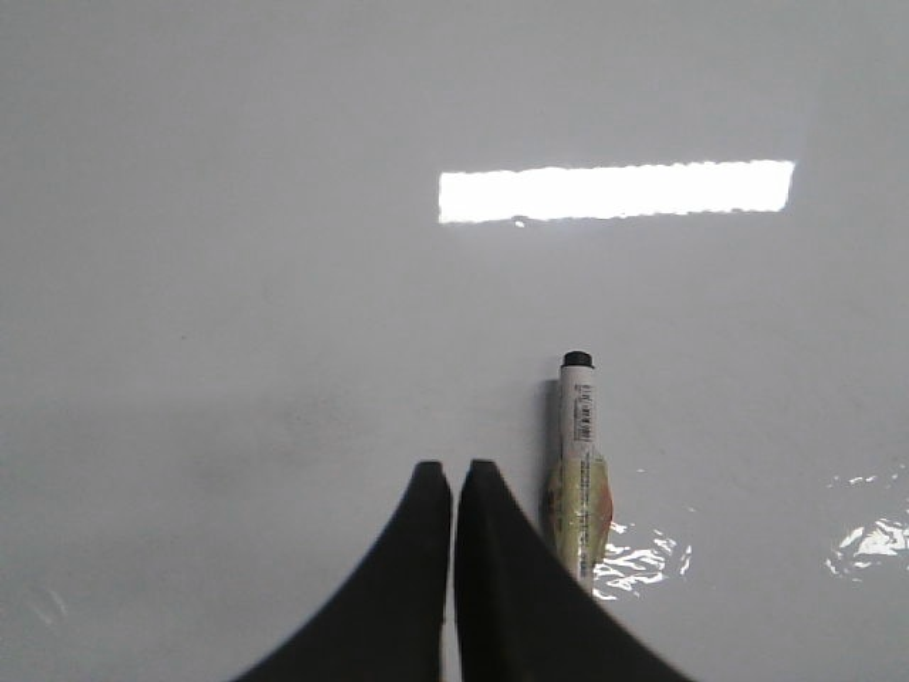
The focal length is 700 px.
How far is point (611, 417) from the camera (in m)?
0.34
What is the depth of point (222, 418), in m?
0.32
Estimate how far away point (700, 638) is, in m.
0.32
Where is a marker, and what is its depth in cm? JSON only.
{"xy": [578, 483], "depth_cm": 30.4}
